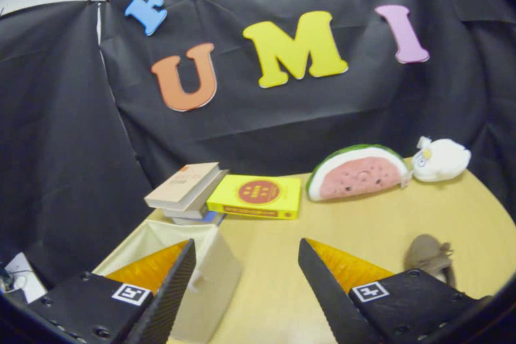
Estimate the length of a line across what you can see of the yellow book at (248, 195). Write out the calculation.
Actual span ~ 26.7 cm
Endpoints: (211, 194), (300, 198)
Span in the image = sqrt((300 - 211)**2 + (198 - 194)**2) = 89 px
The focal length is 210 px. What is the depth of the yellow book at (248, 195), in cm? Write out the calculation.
Depth = focal length * actual span / span in the image = 210 * 26.7 / 89 = 63.0 cm
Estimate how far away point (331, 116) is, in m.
0.782
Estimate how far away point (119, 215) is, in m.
0.901
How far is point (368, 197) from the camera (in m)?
0.531
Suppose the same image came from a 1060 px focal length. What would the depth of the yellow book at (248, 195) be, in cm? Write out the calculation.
Depth = focal length * actual span / span in the image = 1060 * 26.7 / 89 = 318.0 cm
